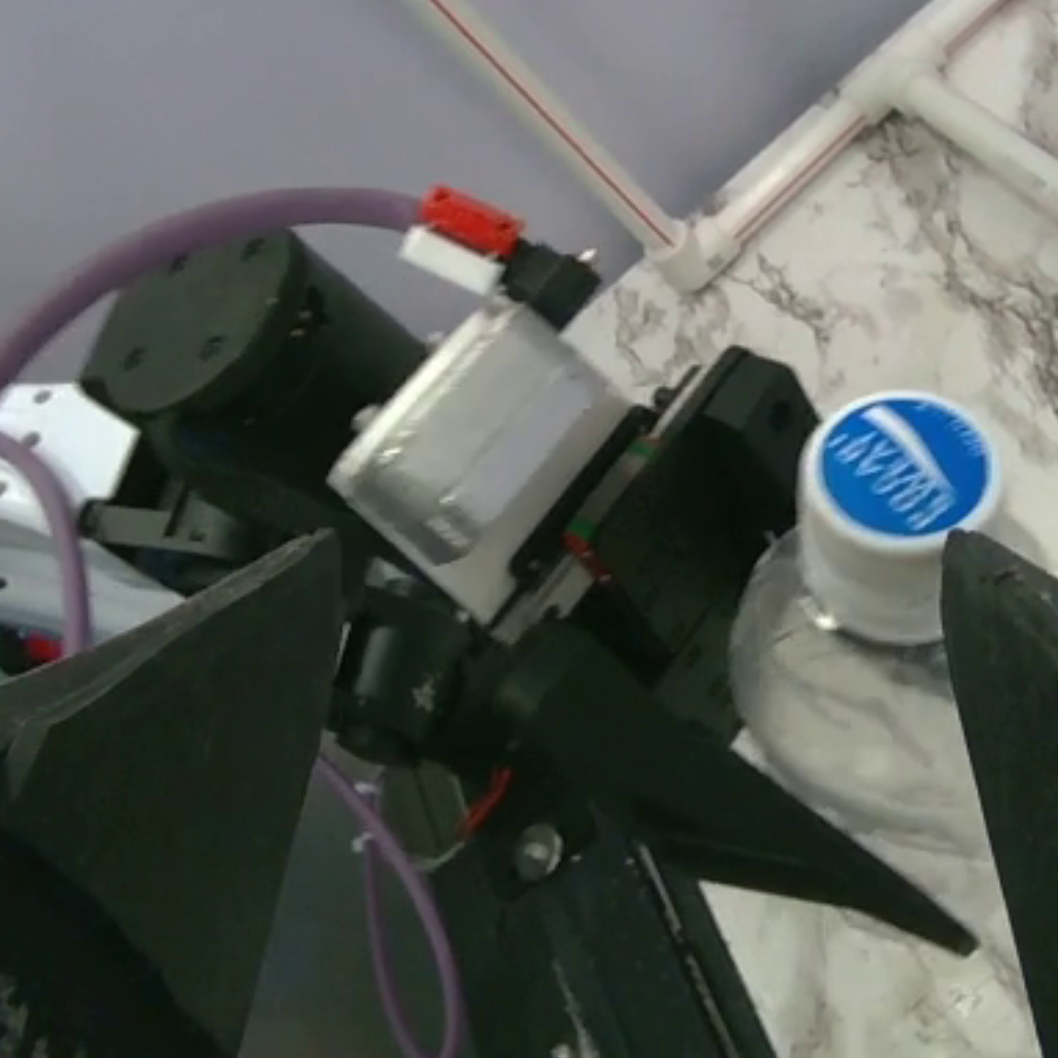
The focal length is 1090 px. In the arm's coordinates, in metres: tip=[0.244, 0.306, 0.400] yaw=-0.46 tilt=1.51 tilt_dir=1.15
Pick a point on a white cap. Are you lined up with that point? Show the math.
White cap: pixel (901, 470)
Going straight down, the gripper lands at: (816, 691)
Error right in the picture ≈ 0.034 m
Error up in the picture ≈ 0.013 m
Picture right, in the arm's axes = (cos(yaw), sin(yaw)) = (cos(-0.46), sin(-0.46)) = (0.896, -0.444)
Picture up, in the arm's axes = (-sin(yaw), cos(yaw)) = (0.444, 0.896)
Move = error right · picture right + error up · picture up = 0.034 · (0.896, -0.444) + 0.013 · (0.444, 0.896) = (0.036, -0.003) m
Target = tip + move = (0.244, 0.306) + (0.036, -0.003) = (0.280, 0.303) m
Distance to move = √(0.036² + (-0.003)²) = 0.036 m
Lined up (within 0.02 m)? 0.036 ≥ 0.02, so no
